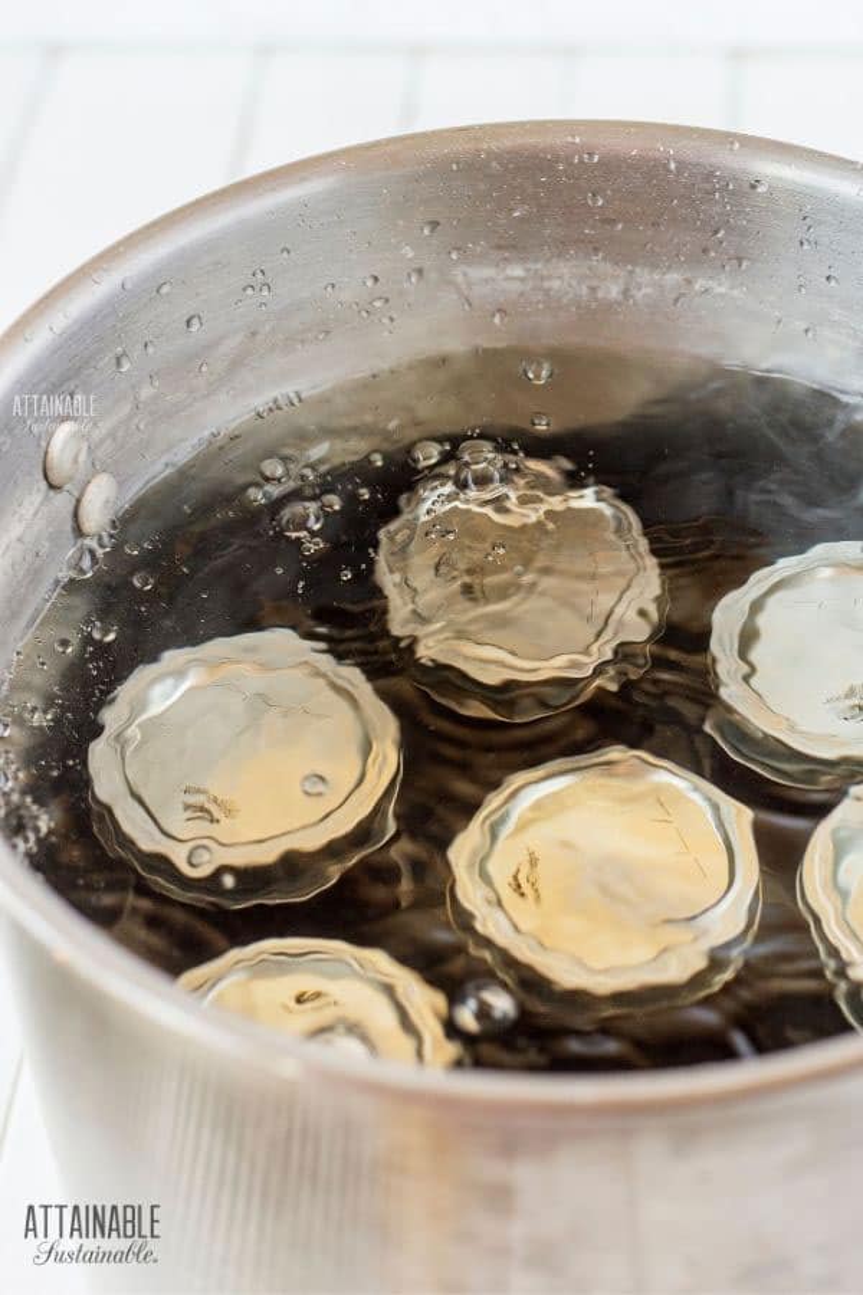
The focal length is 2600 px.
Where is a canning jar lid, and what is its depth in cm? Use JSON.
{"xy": [245, 770], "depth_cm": 60.2}
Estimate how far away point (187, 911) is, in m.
0.574
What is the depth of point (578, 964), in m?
0.557
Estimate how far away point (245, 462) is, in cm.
68.9
